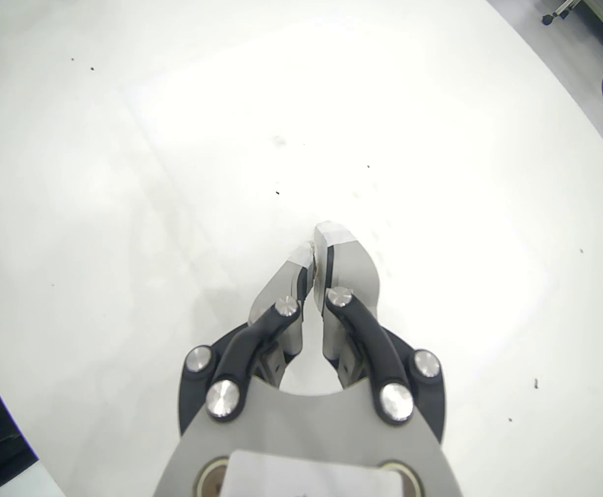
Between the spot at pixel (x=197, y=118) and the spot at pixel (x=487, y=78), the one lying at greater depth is the spot at pixel (x=487, y=78).
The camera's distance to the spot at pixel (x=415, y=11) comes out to 22 centimetres.
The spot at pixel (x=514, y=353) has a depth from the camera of 18 centimetres.
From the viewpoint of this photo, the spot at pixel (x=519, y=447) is 17 centimetres away.
